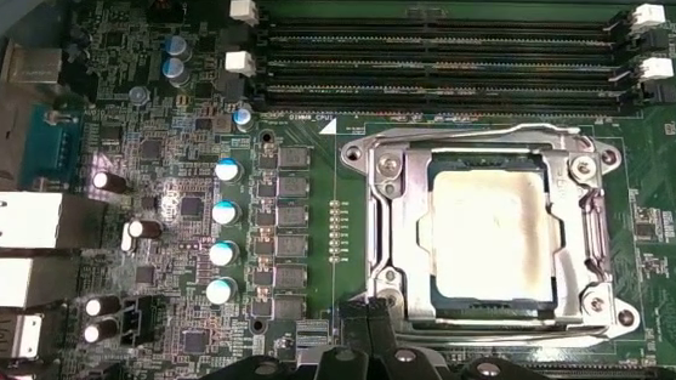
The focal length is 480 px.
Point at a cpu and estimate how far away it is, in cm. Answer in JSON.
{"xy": [490, 245], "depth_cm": 16.2}
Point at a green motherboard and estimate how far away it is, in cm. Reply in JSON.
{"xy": [301, 203], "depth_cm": 17.1}
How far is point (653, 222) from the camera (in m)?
0.171
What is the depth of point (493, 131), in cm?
17.5
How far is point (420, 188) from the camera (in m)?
0.168
